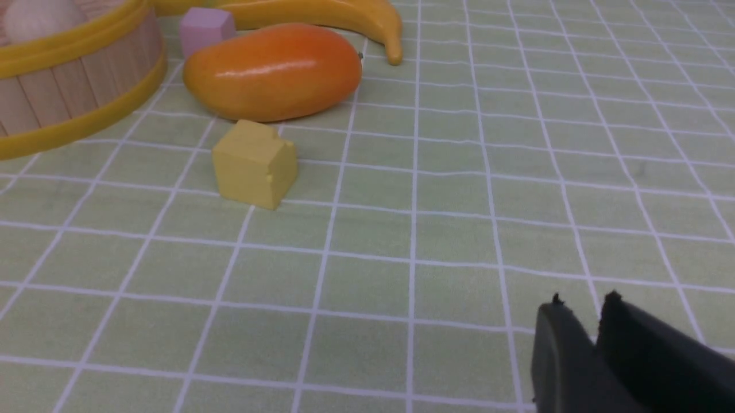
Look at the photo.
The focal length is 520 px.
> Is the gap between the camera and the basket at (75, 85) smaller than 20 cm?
No.
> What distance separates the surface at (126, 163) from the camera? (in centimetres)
Roughly 34 cm.
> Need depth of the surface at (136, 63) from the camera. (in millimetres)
Roughly 365 mm.
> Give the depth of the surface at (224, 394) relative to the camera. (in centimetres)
Roughly 23 cm.
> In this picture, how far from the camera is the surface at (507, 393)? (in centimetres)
Roughly 24 cm.
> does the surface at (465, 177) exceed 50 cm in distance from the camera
No.
